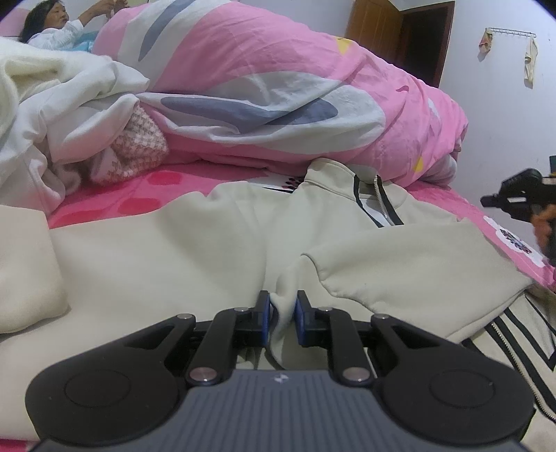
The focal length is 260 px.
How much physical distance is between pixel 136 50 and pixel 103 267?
359mm

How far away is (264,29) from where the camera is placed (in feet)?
0.917

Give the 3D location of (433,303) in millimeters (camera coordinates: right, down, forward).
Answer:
(121, 50, 174)

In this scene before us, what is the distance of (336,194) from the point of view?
13.14 inches

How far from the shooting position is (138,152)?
0.286 meters

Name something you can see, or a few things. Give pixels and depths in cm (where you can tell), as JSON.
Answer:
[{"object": "cream zip-up jacket", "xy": [208, 250], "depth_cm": 18.0}, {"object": "bulky pink duvet", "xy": [278, 87], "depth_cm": 30.9}, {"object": "person", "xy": [52, 24]}, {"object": "black-striped garment", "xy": [521, 333]}]

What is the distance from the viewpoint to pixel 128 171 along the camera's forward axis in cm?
28.3

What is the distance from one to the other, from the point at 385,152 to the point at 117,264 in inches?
15.79

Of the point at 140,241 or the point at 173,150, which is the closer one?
the point at 140,241

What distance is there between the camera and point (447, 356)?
0.200 feet

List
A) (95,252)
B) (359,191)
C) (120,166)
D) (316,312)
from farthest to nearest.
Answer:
(359,191) → (120,166) → (95,252) → (316,312)

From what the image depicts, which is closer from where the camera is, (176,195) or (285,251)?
(285,251)

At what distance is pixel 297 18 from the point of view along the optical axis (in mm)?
1698

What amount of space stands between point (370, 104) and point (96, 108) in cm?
38.2

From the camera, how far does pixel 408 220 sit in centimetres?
35.2

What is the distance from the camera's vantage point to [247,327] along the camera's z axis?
0.099 meters

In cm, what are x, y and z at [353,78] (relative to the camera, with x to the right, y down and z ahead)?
(11.9, -25.9, 34.9)

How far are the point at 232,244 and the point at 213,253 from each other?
1.5cm
